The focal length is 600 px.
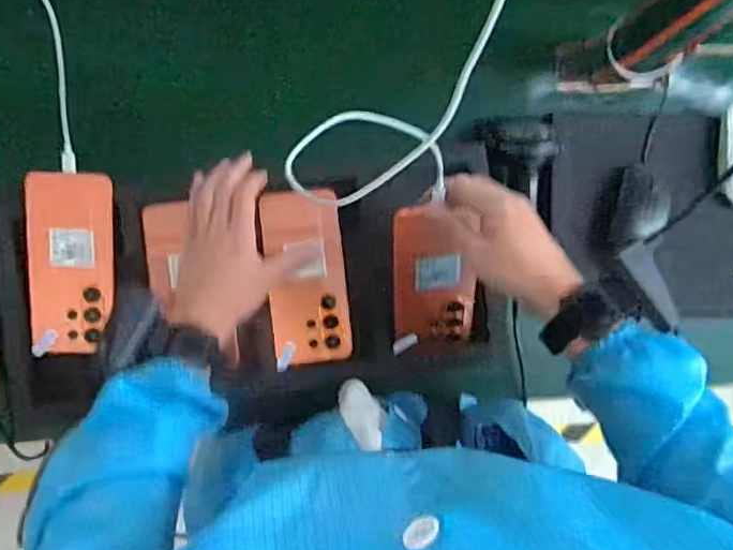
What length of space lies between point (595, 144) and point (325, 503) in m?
0.526

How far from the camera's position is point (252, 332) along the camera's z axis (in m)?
0.588

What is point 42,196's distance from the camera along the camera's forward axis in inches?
21.36

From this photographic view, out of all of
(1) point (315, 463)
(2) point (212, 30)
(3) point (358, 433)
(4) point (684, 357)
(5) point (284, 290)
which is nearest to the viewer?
(1) point (315, 463)

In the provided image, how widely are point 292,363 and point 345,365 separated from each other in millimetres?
55

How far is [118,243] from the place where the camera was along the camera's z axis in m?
0.569

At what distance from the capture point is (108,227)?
0.560m

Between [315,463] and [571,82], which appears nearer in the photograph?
[315,463]

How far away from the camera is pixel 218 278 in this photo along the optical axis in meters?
0.521

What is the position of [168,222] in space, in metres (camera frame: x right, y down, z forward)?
(-0.197, -0.052, 0.590)

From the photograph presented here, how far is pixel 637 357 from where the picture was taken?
0.424m

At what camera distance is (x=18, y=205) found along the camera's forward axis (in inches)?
21.76

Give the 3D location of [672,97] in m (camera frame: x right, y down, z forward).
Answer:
(0.334, -0.195, 0.680)

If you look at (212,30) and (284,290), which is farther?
(284,290)

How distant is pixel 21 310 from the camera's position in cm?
55.3

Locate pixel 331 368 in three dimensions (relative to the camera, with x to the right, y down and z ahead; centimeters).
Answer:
(-3.6, 9.4, 60.7)

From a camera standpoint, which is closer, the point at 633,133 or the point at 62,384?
the point at 62,384

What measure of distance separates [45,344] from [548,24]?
60.8 centimetres

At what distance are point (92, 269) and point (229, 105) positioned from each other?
0.667 ft

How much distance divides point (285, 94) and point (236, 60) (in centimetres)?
5.4

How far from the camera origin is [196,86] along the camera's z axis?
1.833ft

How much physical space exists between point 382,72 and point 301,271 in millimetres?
203

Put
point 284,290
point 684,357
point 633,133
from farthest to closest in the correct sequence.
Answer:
point 633,133, point 284,290, point 684,357
